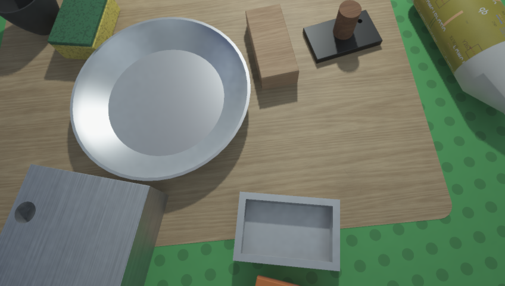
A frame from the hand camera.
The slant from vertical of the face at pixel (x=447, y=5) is 37 degrees.
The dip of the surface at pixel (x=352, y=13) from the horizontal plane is 0 degrees.
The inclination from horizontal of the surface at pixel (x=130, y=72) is 0 degrees.
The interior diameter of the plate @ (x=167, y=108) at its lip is 8.1 inches.
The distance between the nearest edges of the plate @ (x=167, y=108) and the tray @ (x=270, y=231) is 1.8 inches.
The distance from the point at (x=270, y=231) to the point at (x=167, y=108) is 7.5 inches.
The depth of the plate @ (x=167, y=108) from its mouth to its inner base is 0.9 inches.
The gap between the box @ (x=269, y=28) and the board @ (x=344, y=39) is 1.0 inches.
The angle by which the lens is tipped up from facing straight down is 19 degrees.
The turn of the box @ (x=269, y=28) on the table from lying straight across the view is 79 degrees.
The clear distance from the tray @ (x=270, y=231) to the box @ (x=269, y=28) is 5.1 inches.
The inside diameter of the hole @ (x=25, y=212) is 0.8 inches.
